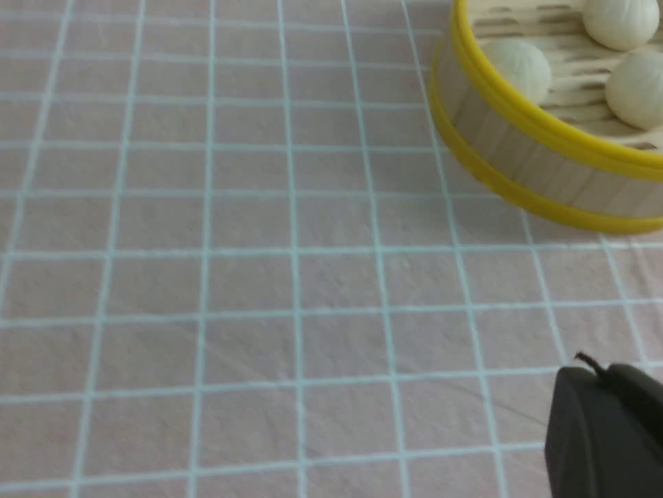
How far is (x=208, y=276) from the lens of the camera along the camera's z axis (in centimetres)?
33.9

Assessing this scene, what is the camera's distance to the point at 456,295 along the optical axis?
35.5cm

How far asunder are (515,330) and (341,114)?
0.603 feet

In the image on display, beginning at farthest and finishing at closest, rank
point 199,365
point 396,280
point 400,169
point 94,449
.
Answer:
point 400,169 → point 396,280 → point 199,365 → point 94,449

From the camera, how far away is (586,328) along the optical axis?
357mm

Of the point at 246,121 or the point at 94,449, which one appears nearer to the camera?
the point at 94,449

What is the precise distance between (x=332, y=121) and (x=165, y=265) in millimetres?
152

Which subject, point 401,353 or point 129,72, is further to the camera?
point 129,72

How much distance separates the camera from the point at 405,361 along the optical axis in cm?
32.8

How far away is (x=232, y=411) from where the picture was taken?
30.0 centimetres

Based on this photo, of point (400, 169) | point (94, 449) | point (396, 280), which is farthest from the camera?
point (400, 169)

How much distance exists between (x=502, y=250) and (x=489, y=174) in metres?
0.052

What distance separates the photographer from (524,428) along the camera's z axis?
31.7 cm

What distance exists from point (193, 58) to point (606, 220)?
293 mm

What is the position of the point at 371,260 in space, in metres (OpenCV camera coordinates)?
(0.023, 0.007, 0.360)

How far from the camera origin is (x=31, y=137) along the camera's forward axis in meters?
0.377

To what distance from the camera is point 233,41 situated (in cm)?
45.0

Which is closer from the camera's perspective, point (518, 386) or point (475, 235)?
point (518, 386)

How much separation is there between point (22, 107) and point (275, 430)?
253mm

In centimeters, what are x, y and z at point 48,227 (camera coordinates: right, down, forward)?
(-15.1, -1.2, 34.3)

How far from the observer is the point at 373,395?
1.032ft

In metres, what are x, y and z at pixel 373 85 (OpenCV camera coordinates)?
(0.030, -0.116, 0.444)

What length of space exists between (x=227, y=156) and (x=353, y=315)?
0.428 ft
